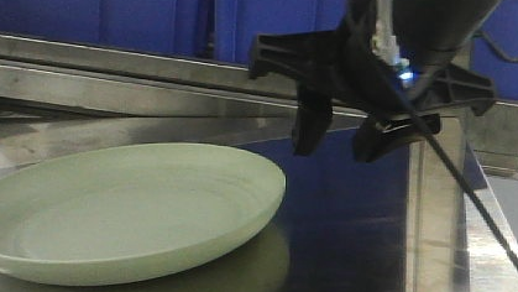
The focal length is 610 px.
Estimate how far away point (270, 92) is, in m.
0.785
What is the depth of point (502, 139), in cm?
78.7
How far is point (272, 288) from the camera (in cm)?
41.9
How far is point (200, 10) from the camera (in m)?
0.862
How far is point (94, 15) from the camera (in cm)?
84.6
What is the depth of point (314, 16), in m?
0.777
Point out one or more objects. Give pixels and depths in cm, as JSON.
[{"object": "stainless steel shelf rail", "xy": [41, 72], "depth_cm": 76.6}]
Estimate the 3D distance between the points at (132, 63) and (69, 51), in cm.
8.3
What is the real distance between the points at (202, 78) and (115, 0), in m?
0.190
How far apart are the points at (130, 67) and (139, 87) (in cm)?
3.2
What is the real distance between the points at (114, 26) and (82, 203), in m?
0.461
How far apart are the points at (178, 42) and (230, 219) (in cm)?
51.0
